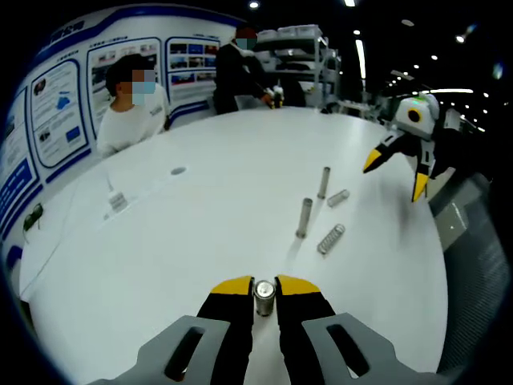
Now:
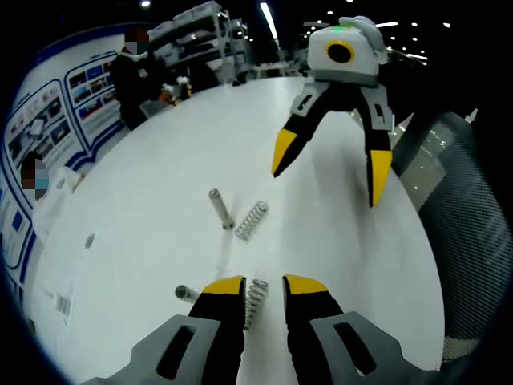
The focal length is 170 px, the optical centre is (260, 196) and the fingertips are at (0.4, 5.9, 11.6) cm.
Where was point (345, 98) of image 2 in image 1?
[409, 143]
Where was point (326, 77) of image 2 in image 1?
[404, 128]
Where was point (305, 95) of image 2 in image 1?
[389, 135]
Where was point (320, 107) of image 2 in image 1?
[395, 145]
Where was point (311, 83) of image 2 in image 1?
[394, 129]
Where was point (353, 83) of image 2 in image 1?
[417, 135]
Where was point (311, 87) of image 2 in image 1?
[394, 131]
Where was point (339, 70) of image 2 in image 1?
[411, 126]
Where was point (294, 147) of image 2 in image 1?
[377, 161]
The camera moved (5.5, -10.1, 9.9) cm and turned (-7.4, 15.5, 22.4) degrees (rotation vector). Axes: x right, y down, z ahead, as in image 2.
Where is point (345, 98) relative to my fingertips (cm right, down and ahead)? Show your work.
Match in image 1: (409, 143)
Lens distortion: too large to triangulate
Depth: about 16.2 cm
Right of the camera: about 10.3 cm
Down from the camera: about -11.9 cm
From the fingertips = (right, down, depth) - fingertips = (10.3, -11.9, 16.2) - (0.4, 5.9, 11.6) = (9.9, -17.8, 4.6) cm
Between the fingers? no
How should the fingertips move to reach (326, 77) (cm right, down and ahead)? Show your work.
Match in image 1: (404, 128)
Lens distortion: too large to triangulate
Depth: about 14.2 cm
Right of the camera: about 7.2 cm
Down from the camera: about -13.0 cm
From the fingertips = (right, down, depth) - fingertips = (7.2, -13.0, 14.2) - (0.4, 5.9, 11.6) = (6.8, -18.9, 2.6) cm
Between the fingers? no
